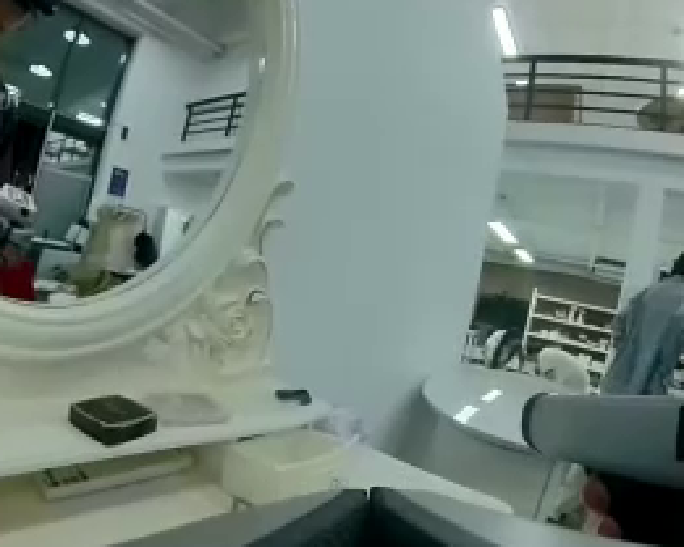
- From the camera, how far is the spot at (614,124), in centimetres? Tell me briefly.
- Approximately 334.7 centimetres.
- From the camera, how far is the spot at (661,77), in centimetres? Tell me briefly.
- Approximately 309.9 centimetres.
- From the camera, how far is the spot at (559,153), in centimetres? Tell me briefly.
- Approximately 341.3 centimetres.
- From the camera, how far is the spot at (533,482), in centimetres? Tell me briefly.
- Approximately 94.3 centimetres.
